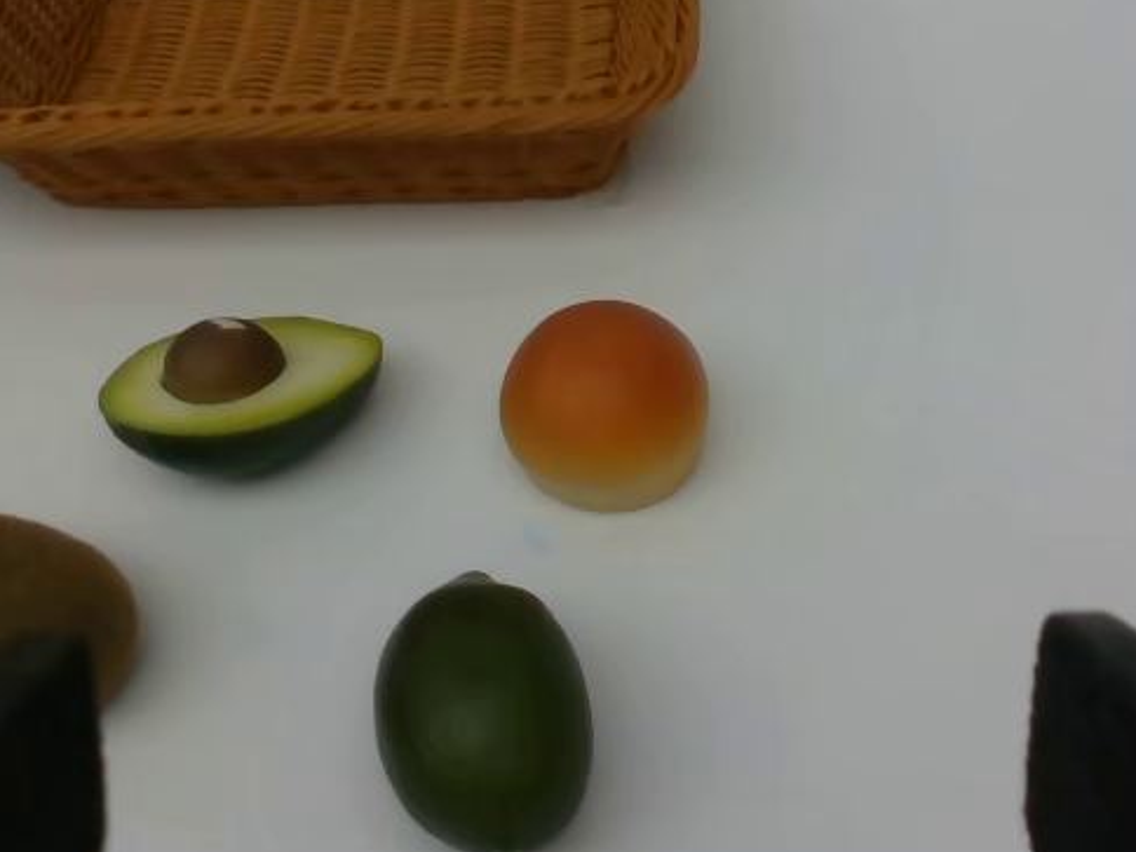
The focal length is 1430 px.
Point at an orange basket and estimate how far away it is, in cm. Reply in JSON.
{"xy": [374, 19], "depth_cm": 65.9}
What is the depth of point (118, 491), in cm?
47.7
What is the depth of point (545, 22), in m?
0.65
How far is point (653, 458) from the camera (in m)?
0.44
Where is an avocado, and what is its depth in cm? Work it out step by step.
Position in the image: (479, 698)
Endpoints: (420, 601), (548, 838)
Apparent size = sqrt((548 - 420)^2 + (838 - 601)^2) = 269 px
Real size: about 6.8 cm
Distance = focal length * real size / apparent size = 1430 * 6.8 / 269 = 36.1 cm
